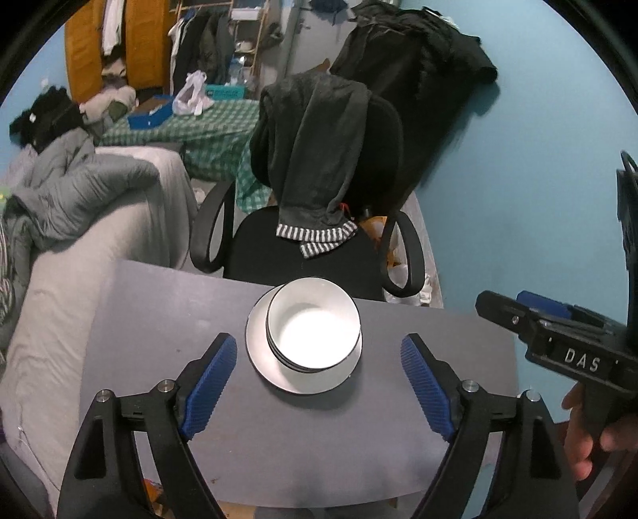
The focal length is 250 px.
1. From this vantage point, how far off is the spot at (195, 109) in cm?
117.6
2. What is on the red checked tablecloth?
The checked tablecloth is green, not red, and it has things like a blue box and a white plastic bag on it.
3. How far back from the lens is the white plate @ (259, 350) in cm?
32.6
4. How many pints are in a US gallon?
There are eight pints in a US gallon.
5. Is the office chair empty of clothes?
No, a dark grey garment hangs on it.
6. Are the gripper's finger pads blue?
Yes, both are blue.
